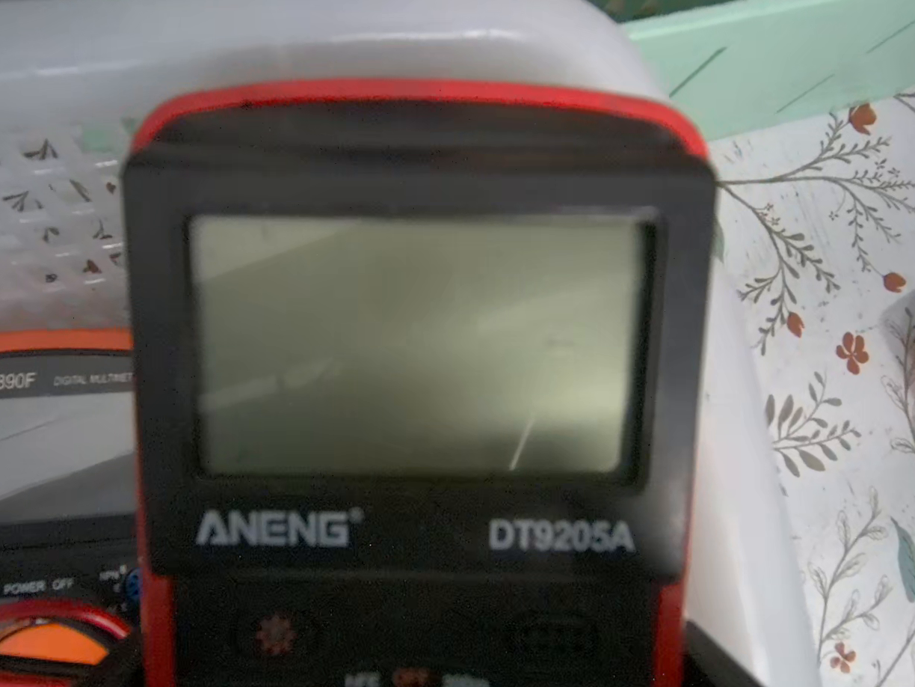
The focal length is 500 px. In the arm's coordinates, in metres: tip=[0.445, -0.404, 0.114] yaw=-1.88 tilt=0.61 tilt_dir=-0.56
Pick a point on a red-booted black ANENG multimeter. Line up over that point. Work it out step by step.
Red-booted black ANENG multimeter: at (418, 265)
Where the gripper would land: (365, 544)
Offset right in the image ≈ -0.006 m (measured in the arm's xy plane; from this camera angle, the point appears right of the landing spot)
Offset up in the image ≈ 0.057 m
Image right, in the arm's axes = (cos(yaw), sin(yaw)) = (cos(-1.88), sin(-1.88)) = (-0.304, -0.953)
Image up, in the arm's axes = (-sin(yaw), cos(yaw)) = (0.953, -0.304)
Move = offset right × image right + offset up × image up = -0.006 × (-0.304, -0.953) + 0.057 × (0.953, -0.304) = (0.056, -0.012) m
New position = tip + move = (0.445, -0.404) + (0.056, -0.012) = (0.501, -0.416) m
Length of the move = √(0.056² + (-0.012)²) = 0.057 m
Lined up to begin with (within 0.02 m)? 0.057 ≥ 0.02, so no
